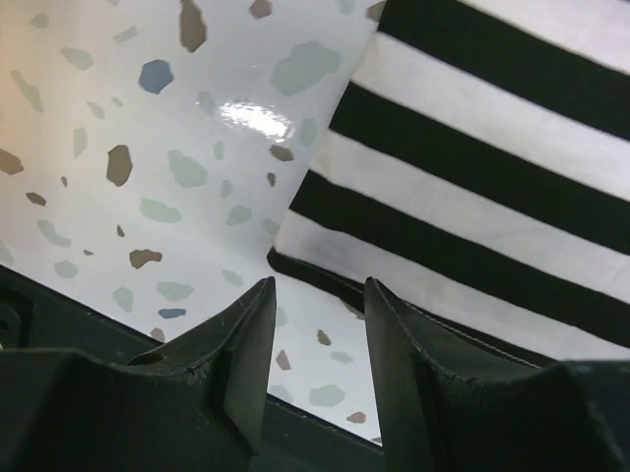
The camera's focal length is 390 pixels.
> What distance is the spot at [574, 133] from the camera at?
About 143 mm.
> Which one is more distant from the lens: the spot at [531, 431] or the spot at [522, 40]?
The more distant is the spot at [522, 40].
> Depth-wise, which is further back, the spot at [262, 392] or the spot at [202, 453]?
Looks like the spot at [262, 392].
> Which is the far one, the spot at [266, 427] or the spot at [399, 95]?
The spot at [266, 427], it's more distant.
